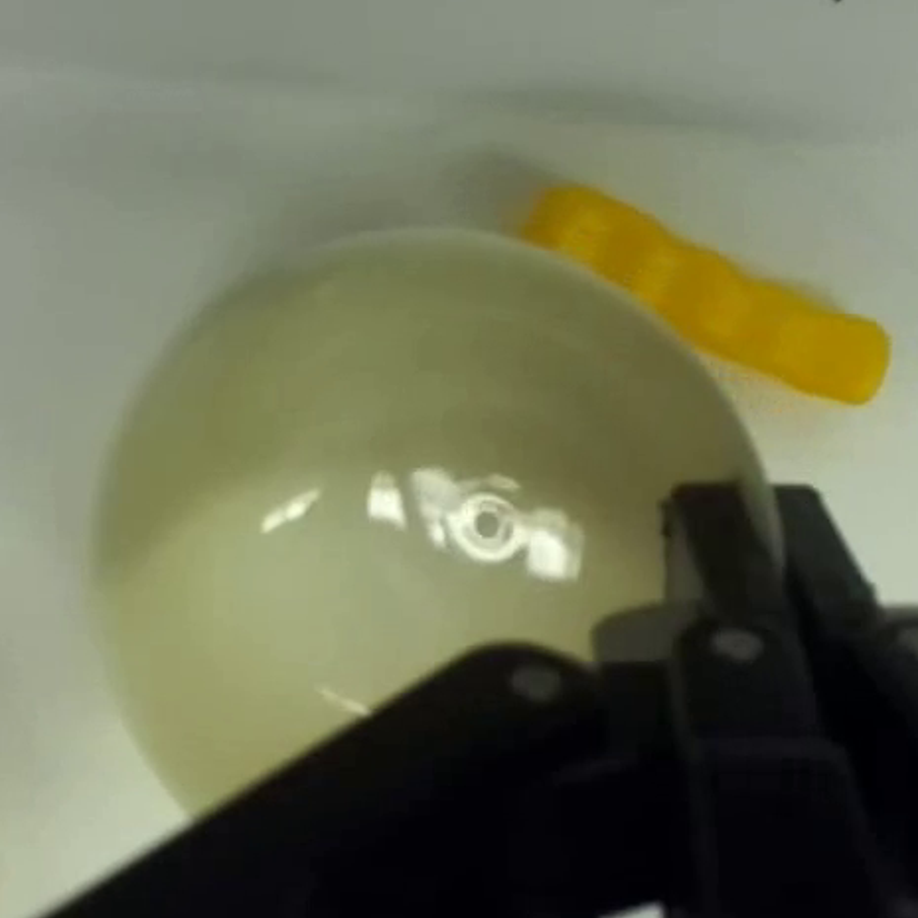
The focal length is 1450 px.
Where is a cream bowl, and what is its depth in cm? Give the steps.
Location: (385, 593)
Edges: (91, 587), (706, 368)
Span in the image = sqrt((706 - 91)**2 + (587 - 368)**2) = 653 px
True span ~ 8.0 cm
Depth = focal length * true span / span in the image = 1450 * 8.0 / 653 = 17.8 cm
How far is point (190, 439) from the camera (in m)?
0.18
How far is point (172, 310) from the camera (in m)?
0.19
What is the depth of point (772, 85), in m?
0.20
